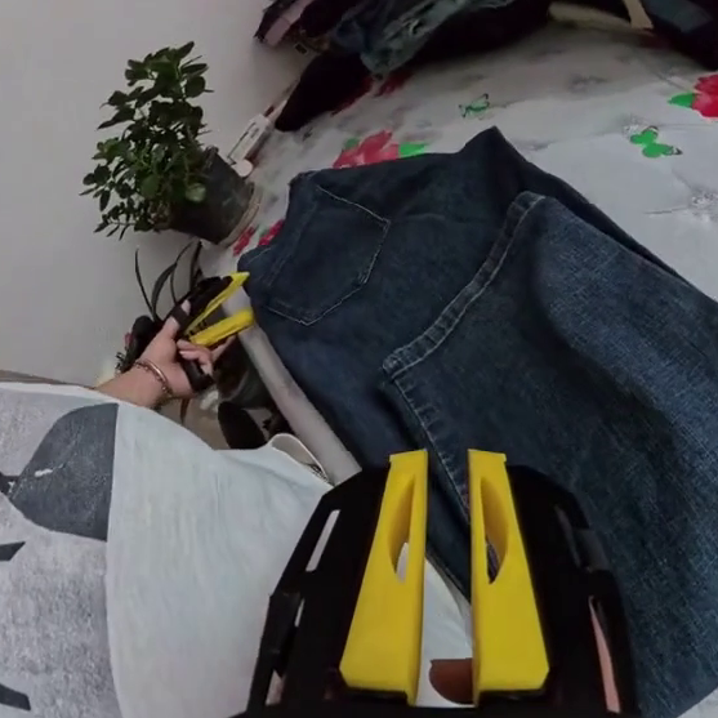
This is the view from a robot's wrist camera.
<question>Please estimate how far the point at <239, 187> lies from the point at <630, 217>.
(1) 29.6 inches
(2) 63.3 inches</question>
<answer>1</answer>
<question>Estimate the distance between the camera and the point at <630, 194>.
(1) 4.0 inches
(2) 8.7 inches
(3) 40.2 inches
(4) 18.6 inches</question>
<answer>2</answer>
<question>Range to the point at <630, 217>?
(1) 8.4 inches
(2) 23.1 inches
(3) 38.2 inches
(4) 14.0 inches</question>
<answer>1</answer>
